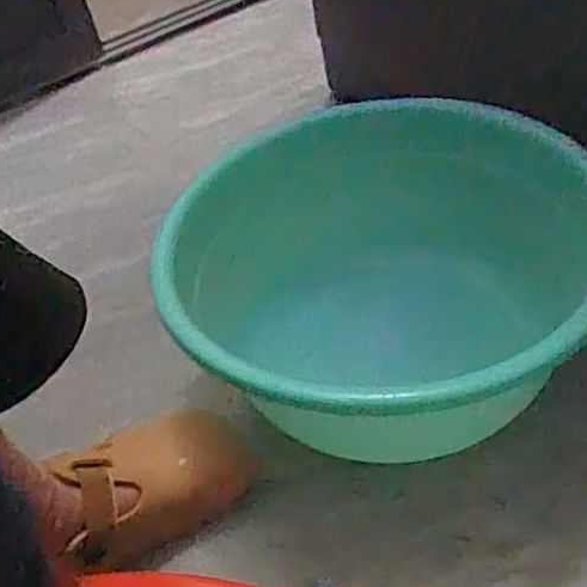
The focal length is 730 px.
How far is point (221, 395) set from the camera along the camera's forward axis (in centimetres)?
66.6

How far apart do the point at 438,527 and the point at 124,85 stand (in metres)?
0.79

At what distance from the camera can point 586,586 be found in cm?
49.5

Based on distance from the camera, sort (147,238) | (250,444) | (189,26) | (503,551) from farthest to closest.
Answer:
(189,26)
(147,238)
(250,444)
(503,551)

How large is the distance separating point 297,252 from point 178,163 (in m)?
0.25

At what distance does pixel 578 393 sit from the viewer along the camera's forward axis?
0.60 metres

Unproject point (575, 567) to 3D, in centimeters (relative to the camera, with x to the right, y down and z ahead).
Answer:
(20.5, 19.9, 50.6)

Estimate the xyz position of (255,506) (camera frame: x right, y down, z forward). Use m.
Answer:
(-0.030, 0.165, 0.560)

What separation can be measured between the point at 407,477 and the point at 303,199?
0.28 m

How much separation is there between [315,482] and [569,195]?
33.0 centimetres

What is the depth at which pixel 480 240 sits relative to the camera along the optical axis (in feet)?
2.24

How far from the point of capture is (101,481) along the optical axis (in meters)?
0.53

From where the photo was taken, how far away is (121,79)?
108.2 cm

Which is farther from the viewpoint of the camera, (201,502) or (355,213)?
(355,213)

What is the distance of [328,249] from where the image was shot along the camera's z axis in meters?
0.73

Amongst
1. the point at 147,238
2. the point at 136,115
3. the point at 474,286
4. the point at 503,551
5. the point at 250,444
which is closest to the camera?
the point at 503,551

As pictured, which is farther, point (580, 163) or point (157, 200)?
point (157, 200)

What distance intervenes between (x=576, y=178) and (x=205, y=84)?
586mm

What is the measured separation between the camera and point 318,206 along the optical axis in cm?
70.7

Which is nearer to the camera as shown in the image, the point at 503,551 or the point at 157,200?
the point at 503,551

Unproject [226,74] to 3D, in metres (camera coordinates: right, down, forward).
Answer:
(-0.090, -0.298, 1.032)

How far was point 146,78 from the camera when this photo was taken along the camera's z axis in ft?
3.54

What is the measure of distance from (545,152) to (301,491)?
13.79 inches
